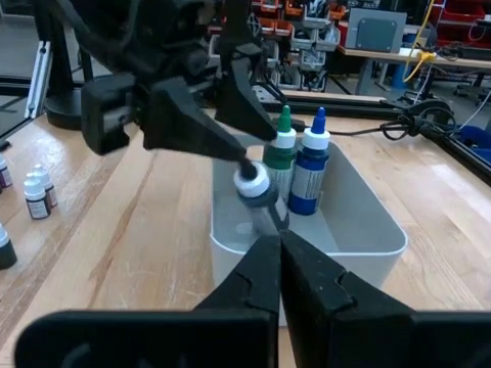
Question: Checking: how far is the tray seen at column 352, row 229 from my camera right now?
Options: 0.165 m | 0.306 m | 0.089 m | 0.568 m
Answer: 0.306 m

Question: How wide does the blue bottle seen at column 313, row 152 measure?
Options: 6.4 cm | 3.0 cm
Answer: 3.0 cm

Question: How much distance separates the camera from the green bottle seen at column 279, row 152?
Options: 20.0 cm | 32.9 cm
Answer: 32.9 cm

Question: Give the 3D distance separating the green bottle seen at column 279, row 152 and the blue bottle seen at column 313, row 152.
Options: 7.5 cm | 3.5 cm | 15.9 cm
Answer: 3.5 cm

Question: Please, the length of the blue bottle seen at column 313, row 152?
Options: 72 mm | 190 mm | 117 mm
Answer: 117 mm

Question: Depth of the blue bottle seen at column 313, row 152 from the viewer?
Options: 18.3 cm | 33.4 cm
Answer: 33.4 cm

